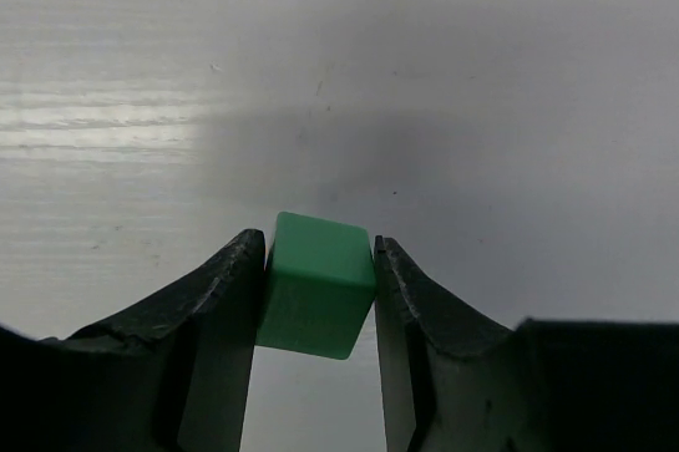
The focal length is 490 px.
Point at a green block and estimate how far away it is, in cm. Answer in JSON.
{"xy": [314, 283], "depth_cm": 13.0}
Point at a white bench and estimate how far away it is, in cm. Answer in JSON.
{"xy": [500, 74], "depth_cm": 20.4}
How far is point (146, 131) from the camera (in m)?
0.184
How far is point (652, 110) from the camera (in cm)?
21.9
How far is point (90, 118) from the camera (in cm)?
18.0
